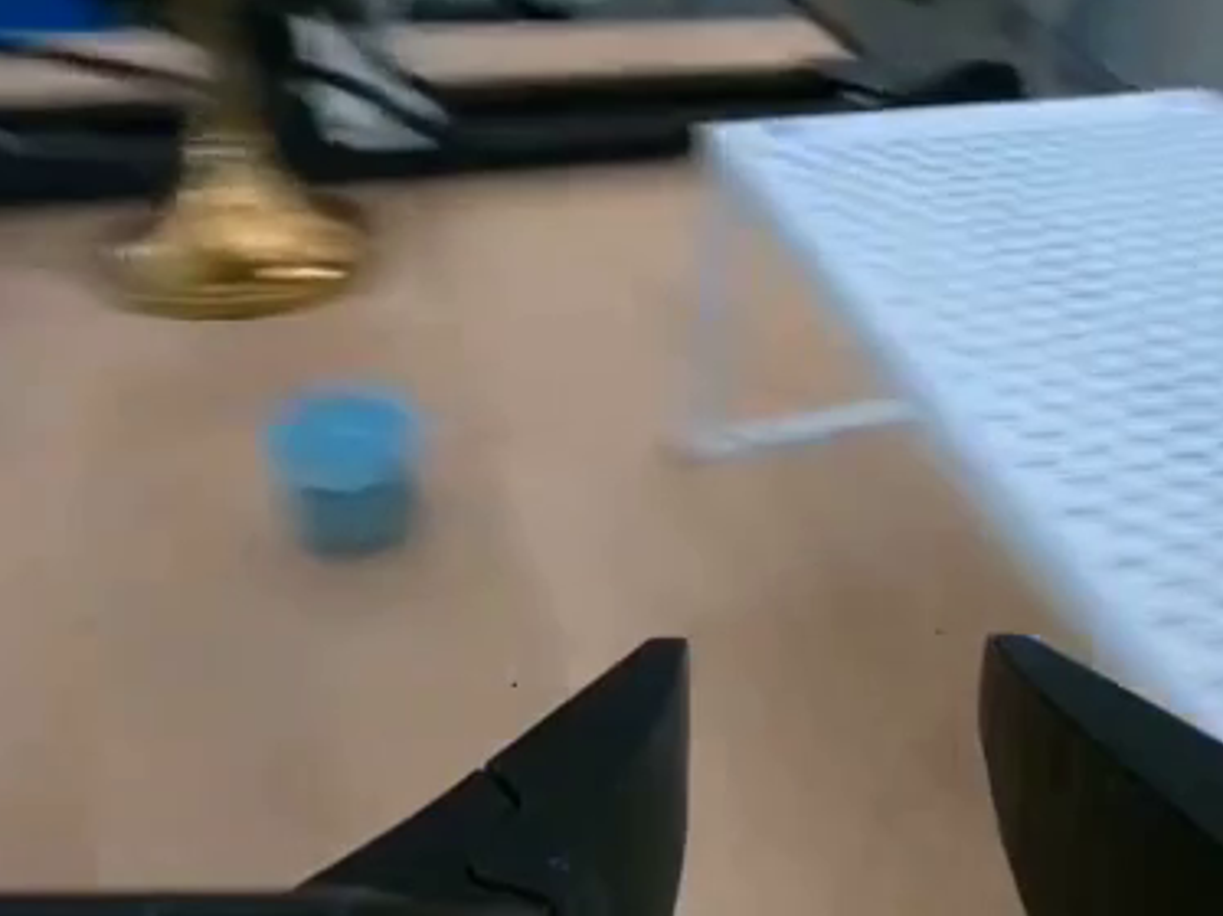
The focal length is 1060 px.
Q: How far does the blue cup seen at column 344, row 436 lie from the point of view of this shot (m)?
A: 0.359
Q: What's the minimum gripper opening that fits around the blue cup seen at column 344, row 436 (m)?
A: 0.045
